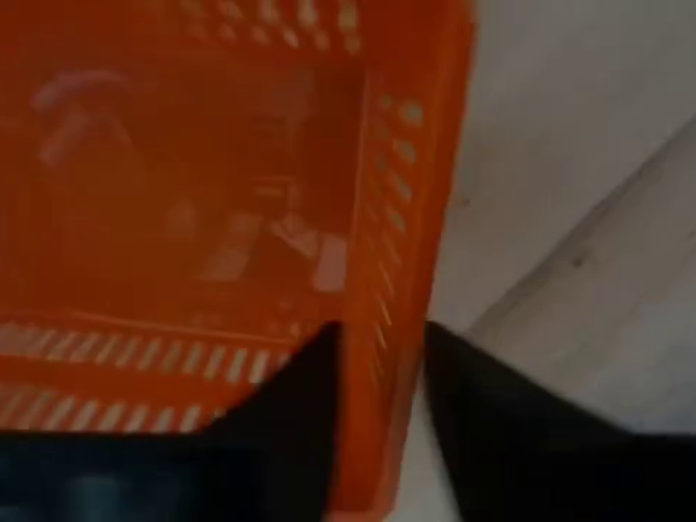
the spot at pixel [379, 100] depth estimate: 11.8 cm
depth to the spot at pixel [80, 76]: 12.6 cm
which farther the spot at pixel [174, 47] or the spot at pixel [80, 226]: the spot at pixel [80, 226]
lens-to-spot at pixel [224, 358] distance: 14.8 cm
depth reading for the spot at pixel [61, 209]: 14.1 cm
